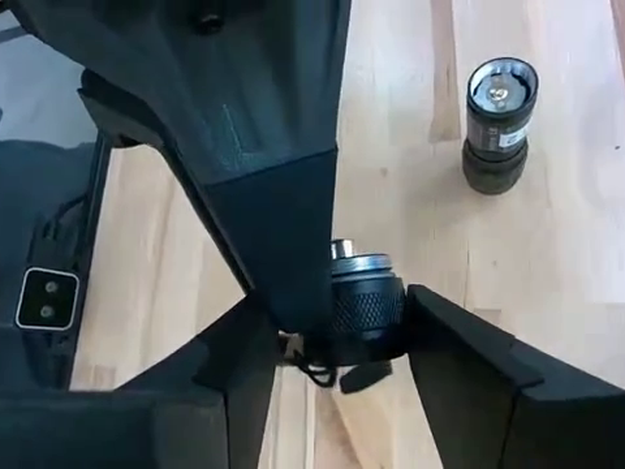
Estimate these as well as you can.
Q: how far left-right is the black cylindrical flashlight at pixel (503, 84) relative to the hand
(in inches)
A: Right 2.8 inches.
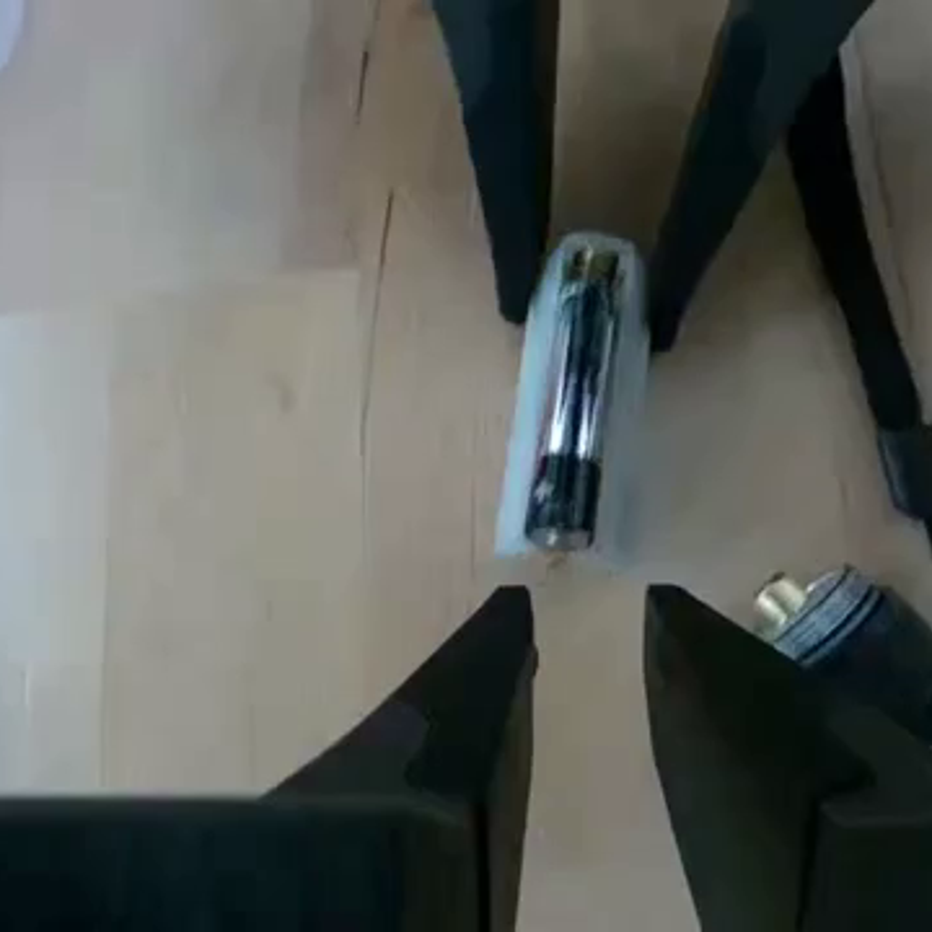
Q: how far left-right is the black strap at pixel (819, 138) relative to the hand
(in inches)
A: Right 1.8 inches.
